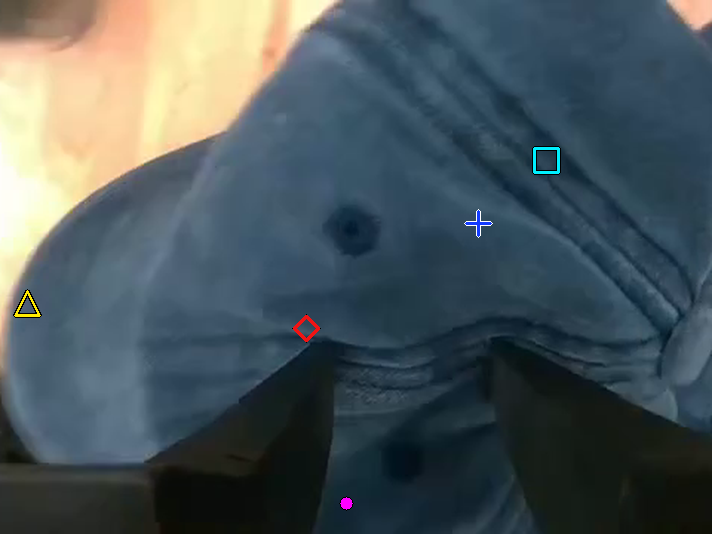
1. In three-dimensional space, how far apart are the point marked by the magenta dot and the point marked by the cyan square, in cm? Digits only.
8.9
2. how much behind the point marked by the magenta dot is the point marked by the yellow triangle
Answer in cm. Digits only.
3.3
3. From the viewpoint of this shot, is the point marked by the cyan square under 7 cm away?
No.
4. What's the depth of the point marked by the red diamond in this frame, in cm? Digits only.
10.8
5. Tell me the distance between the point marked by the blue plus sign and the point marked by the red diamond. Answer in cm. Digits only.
4.4
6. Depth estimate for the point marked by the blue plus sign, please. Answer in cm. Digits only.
9.9
